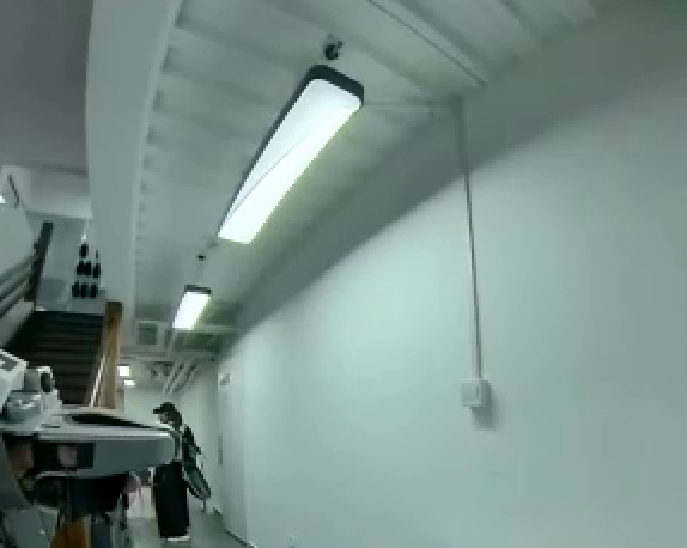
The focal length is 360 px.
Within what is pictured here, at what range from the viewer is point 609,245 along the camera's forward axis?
80.4cm

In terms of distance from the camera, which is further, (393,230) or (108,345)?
(108,345)

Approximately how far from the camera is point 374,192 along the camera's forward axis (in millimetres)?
1954

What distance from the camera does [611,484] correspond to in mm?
603

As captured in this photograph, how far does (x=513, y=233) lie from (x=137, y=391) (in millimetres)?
5148

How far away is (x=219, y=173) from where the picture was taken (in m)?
2.11

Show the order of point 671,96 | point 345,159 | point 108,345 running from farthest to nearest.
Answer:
point 108,345 > point 345,159 > point 671,96

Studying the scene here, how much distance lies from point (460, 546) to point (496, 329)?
76.1 cm

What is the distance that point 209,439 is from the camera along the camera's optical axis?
178.56 inches

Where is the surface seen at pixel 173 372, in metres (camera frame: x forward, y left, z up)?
(4.856, 2.379, -1.224)

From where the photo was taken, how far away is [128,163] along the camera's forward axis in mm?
1888

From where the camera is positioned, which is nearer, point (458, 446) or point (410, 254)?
point (458, 446)

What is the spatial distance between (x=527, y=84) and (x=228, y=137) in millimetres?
1349

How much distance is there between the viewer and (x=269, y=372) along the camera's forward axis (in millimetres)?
2863

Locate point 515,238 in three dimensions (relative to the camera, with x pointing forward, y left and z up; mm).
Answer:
(1088, -534, 136)

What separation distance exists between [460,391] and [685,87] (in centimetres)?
112.5

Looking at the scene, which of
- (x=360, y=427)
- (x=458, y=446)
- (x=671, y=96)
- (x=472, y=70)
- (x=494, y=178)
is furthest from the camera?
(x=360, y=427)

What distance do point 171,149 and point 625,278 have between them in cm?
205.6

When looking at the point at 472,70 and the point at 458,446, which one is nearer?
the point at 458,446

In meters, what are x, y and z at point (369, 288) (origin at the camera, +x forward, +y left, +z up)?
(1.773, -0.124, -0.066)

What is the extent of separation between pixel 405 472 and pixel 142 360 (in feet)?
14.92

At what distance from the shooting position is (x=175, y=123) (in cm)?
174.5

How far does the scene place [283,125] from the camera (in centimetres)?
129.1
